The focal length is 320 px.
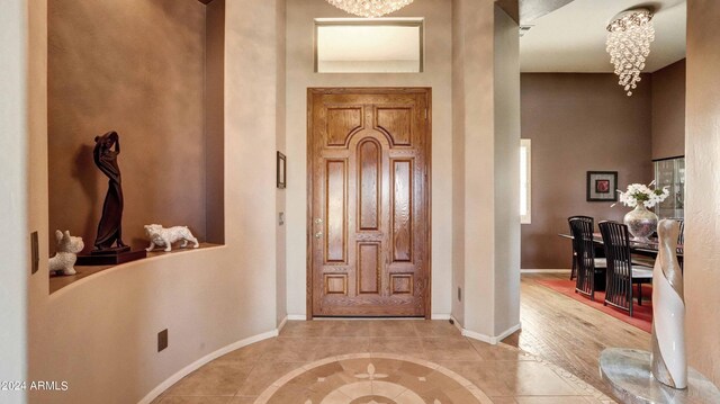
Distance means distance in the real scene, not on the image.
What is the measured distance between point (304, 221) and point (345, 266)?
66 centimetres

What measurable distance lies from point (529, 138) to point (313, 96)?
169 inches

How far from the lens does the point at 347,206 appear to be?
11.5ft

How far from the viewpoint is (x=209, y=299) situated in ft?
8.41

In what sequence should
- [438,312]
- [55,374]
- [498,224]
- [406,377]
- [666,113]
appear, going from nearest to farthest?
[55,374]
[406,377]
[498,224]
[438,312]
[666,113]

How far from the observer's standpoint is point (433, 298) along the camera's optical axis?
137 inches

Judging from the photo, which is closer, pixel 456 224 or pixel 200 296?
pixel 200 296

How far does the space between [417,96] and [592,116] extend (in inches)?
170

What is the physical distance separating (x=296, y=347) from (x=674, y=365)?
2.46 metres

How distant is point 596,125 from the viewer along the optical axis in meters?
5.87

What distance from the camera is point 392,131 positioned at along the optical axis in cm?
350

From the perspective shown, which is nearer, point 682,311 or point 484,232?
point 682,311

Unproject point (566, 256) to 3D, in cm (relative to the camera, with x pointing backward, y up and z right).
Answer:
(-582, -97, 372)

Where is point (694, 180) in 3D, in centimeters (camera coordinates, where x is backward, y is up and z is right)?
(-202, 13, 209)

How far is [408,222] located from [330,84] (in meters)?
1.70

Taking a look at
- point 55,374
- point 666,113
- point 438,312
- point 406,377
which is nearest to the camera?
point 55,374

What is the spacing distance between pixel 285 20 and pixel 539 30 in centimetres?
352

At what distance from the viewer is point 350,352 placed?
273 centimetres

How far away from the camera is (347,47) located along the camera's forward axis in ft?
11.8

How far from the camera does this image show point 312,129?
3.47 meters

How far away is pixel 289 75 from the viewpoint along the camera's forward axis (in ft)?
11.3

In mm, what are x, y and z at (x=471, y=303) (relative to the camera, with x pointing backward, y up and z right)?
(-3020, -947, 1047)

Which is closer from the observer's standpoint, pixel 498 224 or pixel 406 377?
pixel 406 377
